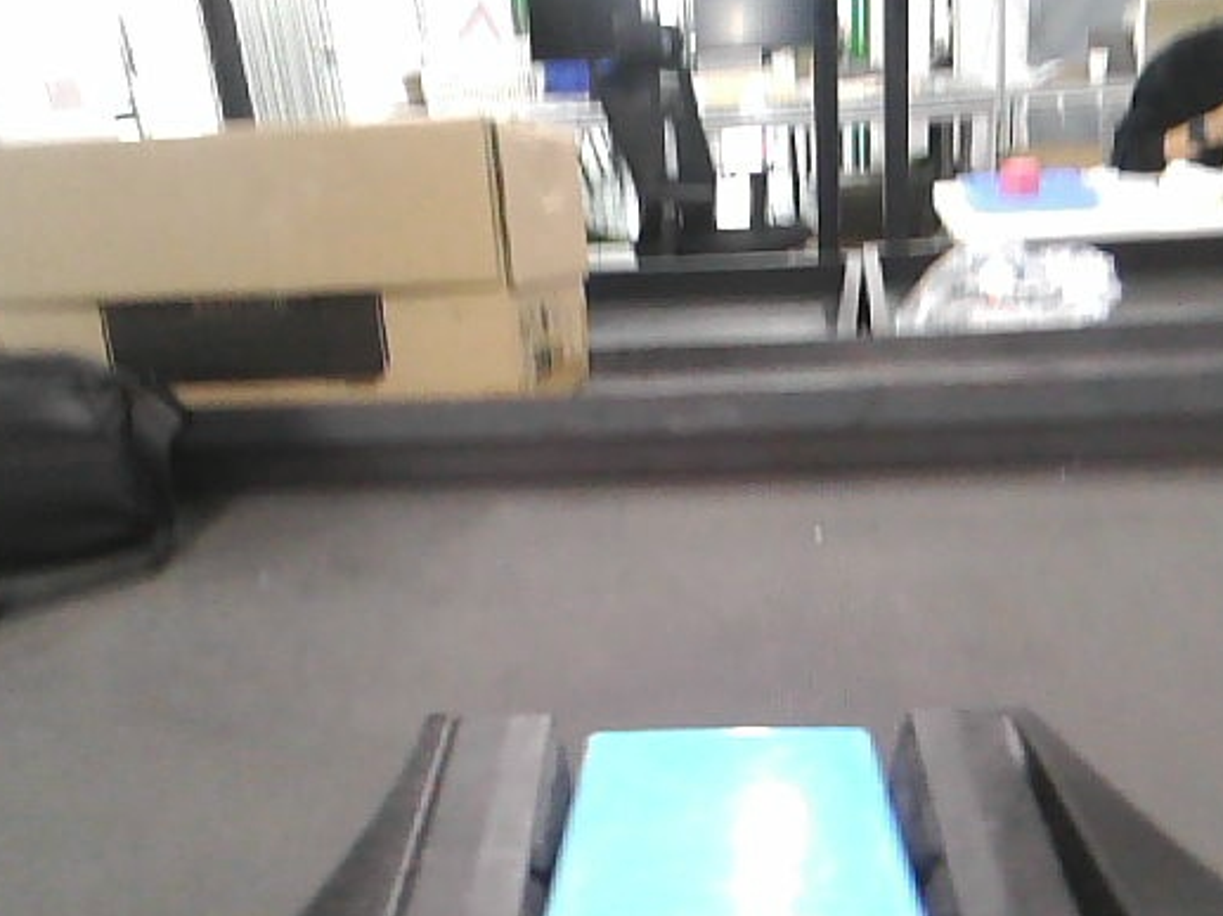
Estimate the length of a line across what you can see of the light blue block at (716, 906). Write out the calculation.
Real size ≈ 2.7 cm
Opposite edges: (545, 906), (923, 906)
Size in pixels = 923 − 545 = 378 px
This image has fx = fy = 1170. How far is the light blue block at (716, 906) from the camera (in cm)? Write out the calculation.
Depth = focal length × real size / size in pixels = 1170 × 2.7 / 378 = 8.4 cm
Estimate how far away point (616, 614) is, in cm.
74.2
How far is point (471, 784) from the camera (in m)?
0.099
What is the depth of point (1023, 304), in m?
1.546
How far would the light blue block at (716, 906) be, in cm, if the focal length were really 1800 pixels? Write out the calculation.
Depth = focal length × real size / size in pixels = 1800 × 2.7 / 378 = 12.9 cm
